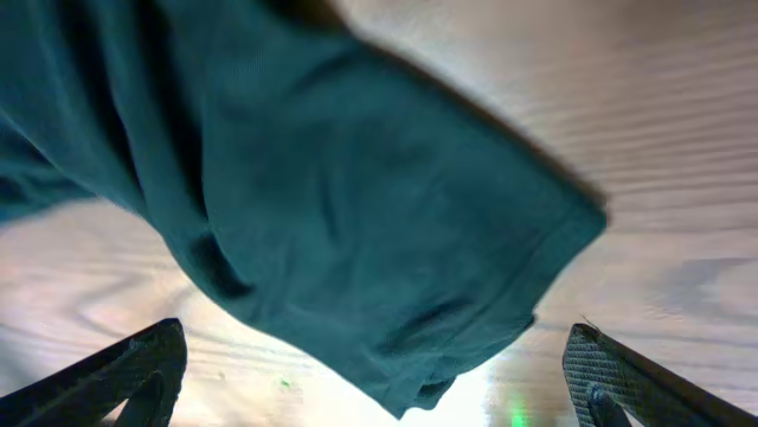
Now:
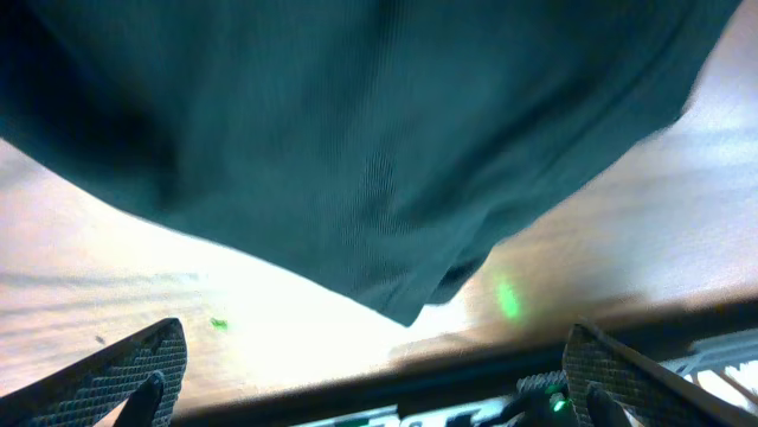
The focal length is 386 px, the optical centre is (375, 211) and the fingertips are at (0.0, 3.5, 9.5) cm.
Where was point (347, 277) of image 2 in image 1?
[356, 376]
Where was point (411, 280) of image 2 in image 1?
[396, 386]
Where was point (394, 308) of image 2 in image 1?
[388, 402]
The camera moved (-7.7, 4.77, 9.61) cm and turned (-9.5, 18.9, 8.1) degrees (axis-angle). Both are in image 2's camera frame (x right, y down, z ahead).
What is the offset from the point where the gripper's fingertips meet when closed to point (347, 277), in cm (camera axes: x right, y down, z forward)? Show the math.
Same point in image 1: (356, 376)
Lens distortion: small
With the camera's turn undone = (356, 376) rotated by (9.5, -18.9, -8.1) degrees = (247, 322)
Parallax in x = 247 - 347 = -100 px
Pixels from centre = 247 - 375 = -128 px
Depth = (focal length * move right - pixels from centre * move ahead) / parallax = (386 * (-7.7) - (-128) * 9.61) / (-100) = (-2972.2 - (-1230.08)) / (-100) = -1742.12 / (-100) = 17.4 cm
Right of the camera = (x - centre x) * depth / focal length = (347 - 375) * 17.4 / 386 = -1.3 cm
Down from the camera = (y - centre y) * depth / focal length = (277 - 211) * 17.4 / 386 = 3.0 cm
Offset = (right, down, depth) - fingertips = (-1.3, 3.0, 17.4) - (0.0, 3.5, 9.5) = (-1.3, -0.5, 7.9) cm
Between the fingers? no
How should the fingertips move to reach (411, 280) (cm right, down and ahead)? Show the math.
Same point in image 1: (396, 386)
Lens distortion: small
With the camera's turn undone = (396, 386) rotated by (9.5, -18.9, -8.1) degrees = (288, 321)
Parallax in x = 288 - 411 = -123 px
Pixels from centre = 288 - 375 = -87 px
Depth = (focal length * move right - pixels from centre * move ahead) / parallax = (386 * (-7.7) - (-87) * 9.61) / (-123) = (-2972.2 - (-836.07)) / (-123) = -2136.13 / (-123) = 17.4 cm
Right of the camera = (x - centre x) * depth / focal length = (411 - 375) * 17.4 / 386 = 1.6 cm
Down from the camera = (y - centre y) * depth / focal length = (280 - 211) * 17.4 / 386 = 3.1 cm
Offset = (right, down, depth) - fingertips = (1.6, 3.1, 17.4) - (0.0, 3.5, 9.5) = (1.6, -0.4, 7.9) cm
Between the fingers? no
